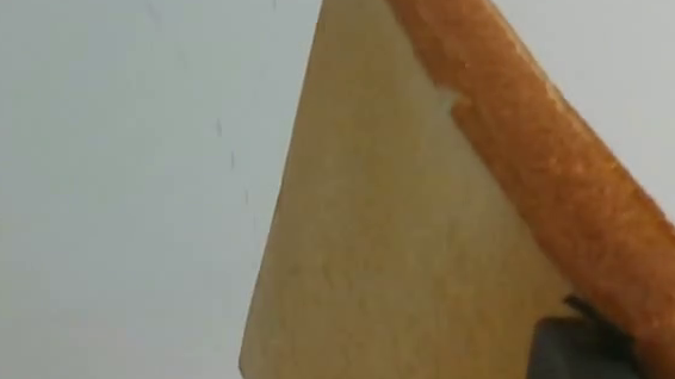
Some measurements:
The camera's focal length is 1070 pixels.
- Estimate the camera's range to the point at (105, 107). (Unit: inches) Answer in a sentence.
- In camera coordinates, the point at (105, 107) has a depth of 18.7 in.
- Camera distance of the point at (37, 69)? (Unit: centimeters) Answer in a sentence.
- From where the picture was taken, the point at (37, 69) is about 44.9 cm away.
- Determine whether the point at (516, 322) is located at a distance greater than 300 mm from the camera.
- No
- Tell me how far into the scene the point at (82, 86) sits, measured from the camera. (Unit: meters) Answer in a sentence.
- From where the picture was taken, the point at (82, 86) is about 0.463 m away.
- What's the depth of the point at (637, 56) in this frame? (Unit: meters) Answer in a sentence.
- The camera sees the point at (637, 56) at a depth of 0.596 m.
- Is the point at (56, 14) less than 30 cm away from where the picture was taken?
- No
